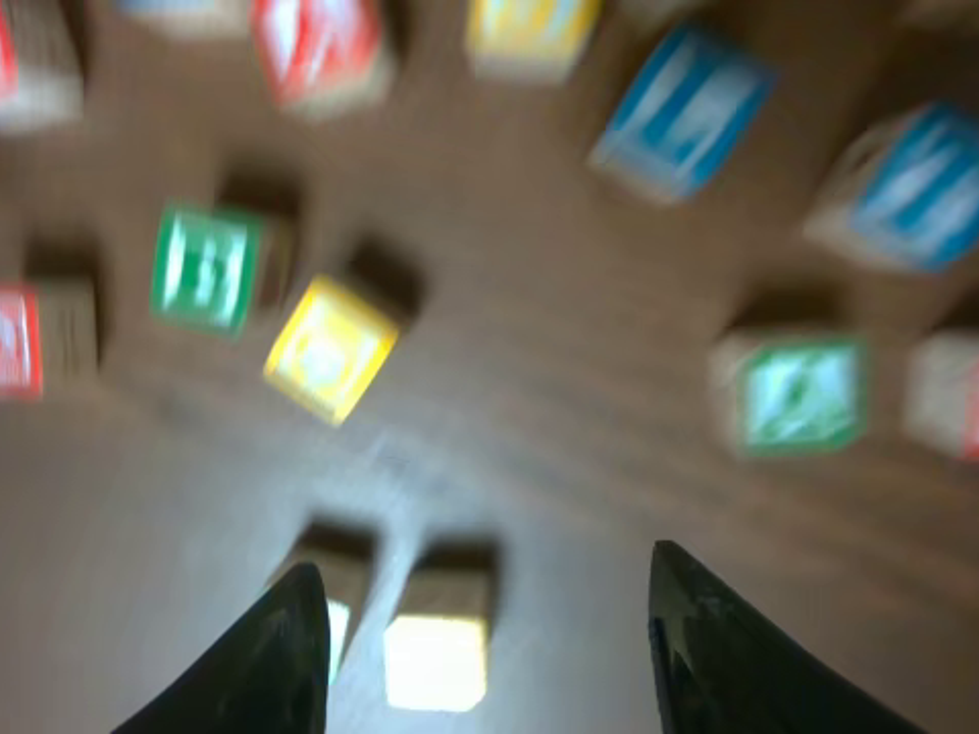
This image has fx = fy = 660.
Do we move right or left to line up with the cube near 700,90?
Aligning the TCP with the cube near 700,90 requires a shift to the right.
Do we move right or left to line up with the green block near 804,380?
Aligning the TCP with the green block near 804,380 requires a shift to the right.
How far off is the cube near 700,90 from whoever took this picture, in cm?
Relative to the camera, the cube near 700,90 sits at a depth of 17.2 centimeters.
wrist view, how much up or down to line the jaws with the cube near 700,90, in cm?
To line the gripper up with the cube near 700,90 in its own frame, it must move 6.5 centimeters up.
How much farther forward along the tool axis is the green block near 804,380 than the fingertips, in cm?
The gripper's remaining advance to be level with the green block near 804,380 is 9.3 centimeters.
